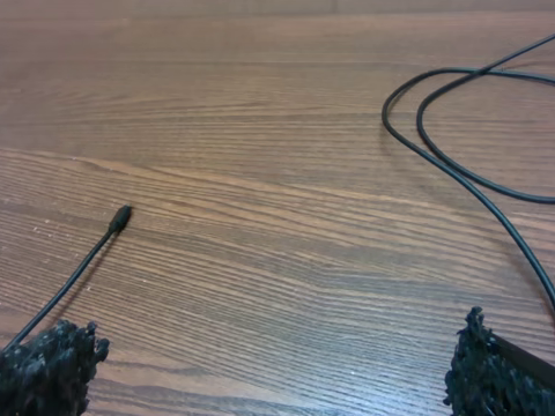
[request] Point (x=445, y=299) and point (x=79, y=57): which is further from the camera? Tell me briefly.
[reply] The more distant is point (x=79, y=57).
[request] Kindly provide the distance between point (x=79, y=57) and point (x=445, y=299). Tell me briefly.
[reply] Around 24.4 inches, point to point.
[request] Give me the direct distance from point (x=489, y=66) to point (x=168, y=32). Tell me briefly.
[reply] They're about 18.6 inches apart.
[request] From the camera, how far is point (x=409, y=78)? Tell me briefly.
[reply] I'd estimate 16.3 inches.
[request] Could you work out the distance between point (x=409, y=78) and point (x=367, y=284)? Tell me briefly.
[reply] About 10.7 inches.
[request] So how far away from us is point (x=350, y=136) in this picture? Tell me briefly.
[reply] The depth is 14.1 inches.
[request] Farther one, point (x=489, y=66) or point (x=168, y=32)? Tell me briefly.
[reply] I'd go with point (x=168, y=32).
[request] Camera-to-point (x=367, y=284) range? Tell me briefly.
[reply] I'd say 9.8 inches.
